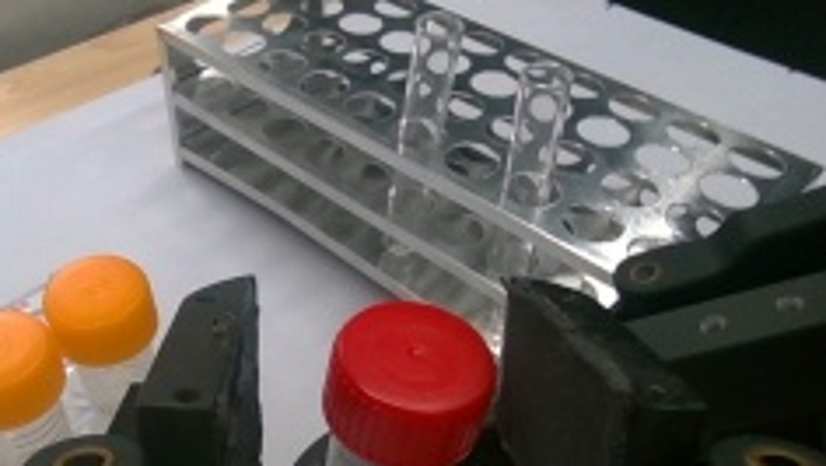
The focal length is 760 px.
<question>A gripper starting at the camera moves straight at a fixed speed. Which of the orange cap at (96, 303) or the red cap at (411, 380) takes more time to reach?</question>
<answer>The orange cap</answer>
<question>If the orange cap at (96, 303) were pushed directly away from the red cap at (411, 380), would it move to the left or right in the image?</question>
<answer>Left</answer>
<question>A vertical partition drawn in the image halfway between the red cap at (411, 380) and the orange cap at (96, 303) splits the picture in two. Which part holds the orange cap at (96, 303): left or right?</question>
<answer>Left</answer>
<question>Does the orange cap at (96, 303) fall short of being as close to the camera as the red cap at (411, 380)?</question>
<answer>Yes</answer>
